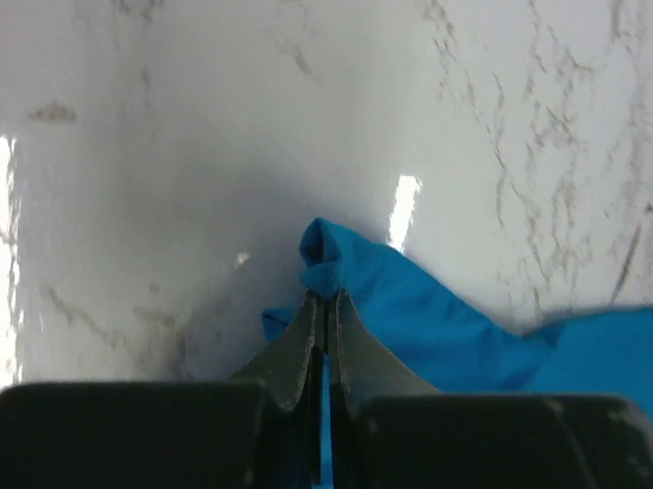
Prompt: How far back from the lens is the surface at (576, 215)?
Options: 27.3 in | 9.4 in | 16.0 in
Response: 9.4 in

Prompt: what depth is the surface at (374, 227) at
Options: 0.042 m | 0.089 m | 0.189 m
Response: 0.189 m

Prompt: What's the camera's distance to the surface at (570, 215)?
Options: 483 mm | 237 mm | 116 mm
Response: 237 mm

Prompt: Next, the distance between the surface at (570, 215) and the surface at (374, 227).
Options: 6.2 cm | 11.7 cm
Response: 11.7 cm

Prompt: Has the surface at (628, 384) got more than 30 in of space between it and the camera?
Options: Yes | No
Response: No

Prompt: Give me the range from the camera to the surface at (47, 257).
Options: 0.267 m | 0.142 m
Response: 0.142 m

